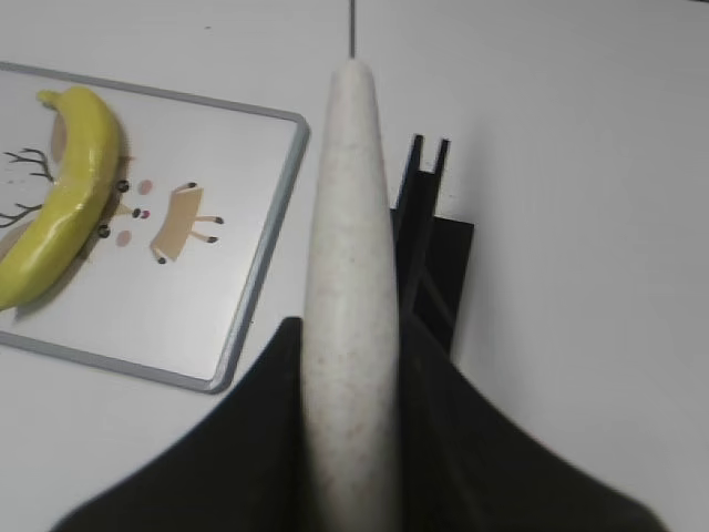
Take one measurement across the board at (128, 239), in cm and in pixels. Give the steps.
True size ≈ 22.8 cm
Edge pixels: (106, 368), (156, 89)
Size in the image = sqrt((156 - 106)^2 + (368 - 89)^2) = 283 px
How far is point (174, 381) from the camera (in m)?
0.37
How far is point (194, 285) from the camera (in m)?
0.40
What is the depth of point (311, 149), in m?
0.44
